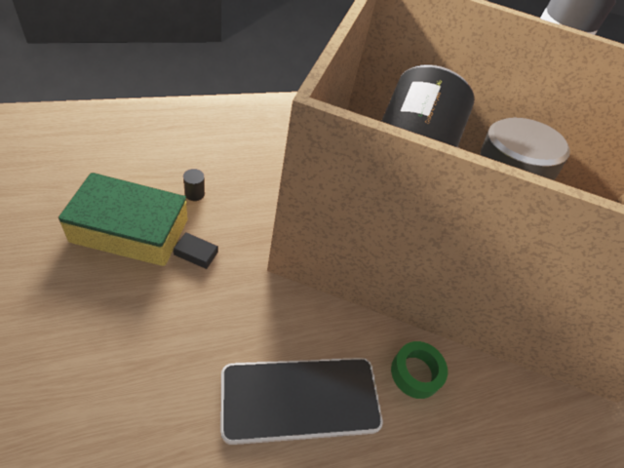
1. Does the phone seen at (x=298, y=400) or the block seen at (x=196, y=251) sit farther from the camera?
The block
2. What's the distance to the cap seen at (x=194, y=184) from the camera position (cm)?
51.8 centimetres
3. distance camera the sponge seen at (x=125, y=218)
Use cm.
46.0 centimetres
